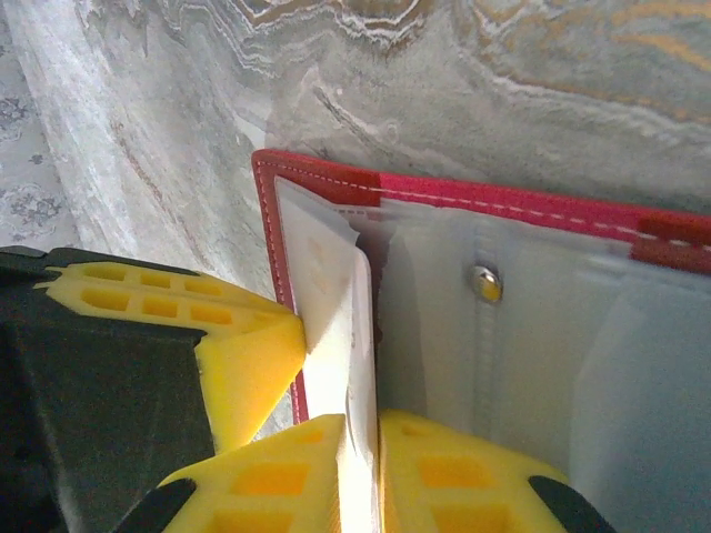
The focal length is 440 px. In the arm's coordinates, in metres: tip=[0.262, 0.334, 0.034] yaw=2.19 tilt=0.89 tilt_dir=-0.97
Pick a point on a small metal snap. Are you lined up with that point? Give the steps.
Small metal snap: pixel (486, 283)
Where the gripper would land if it went straight down: (361, 431)
Offset right in the picture ~ 0.019 m
Offset up in the picture ~ 0.038 m
Picture right, in the arm's axes = (cos(yaw), sin(yaw)) = (cos(2.19), sin(2.19)) = (-0.580, 0.814)
Picture up, in the arm's axes = (-sin(yaw), cos(yaw)) = (-0.814, -0.580)
Move = offset right * picture right + offset up * picture up = 0.019 * (-0.580, 0.814) + 0.038 * (-0.814, -0.580) = (-0.042, -0.007) m
Goal = tip + move = (0.262, 0.334) + (-0.042, -0.007) = (0.220, 0.327) m
Length of the move = sqrt((-0.042)**2 + (-0.007)**2) = 0.043 m
Lined up (within 0.02 m)? 0.043 >= 0.02, so no
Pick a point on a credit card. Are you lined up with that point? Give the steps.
Credit card: pixel (332, 332)
Where the gripper would land if it went straight down: (361, 431)
Offset right in the picture ~ -0.022 m
Offset up in the picture ~ 0.011 m
Picture right, in the arm's axes = (cos(yaw), sin(yaw)) = (cos(2.19), sin(2.19)) = (-0.580, 0.814)
Picture up, in the arm's axes = (-sin(yaw), cos(yaw)) = (-0.814, -0.580)
Move = offset right * picture right + offset up * picture up = -0.022 * (-0.580, 0.814) + 0.011 * (-0.814, -0.580) = (0.004, -0.024) m
Goal = tip + move = (0.262, 0.334) + (0.004, -0.024) = (0.266, 0.310) m
Length of the move = sqrt(0.004**2 + (-0.024)**2) = 0.024 m
Lined up (within 0.02 m)? 0.024 >= 0.02, so no
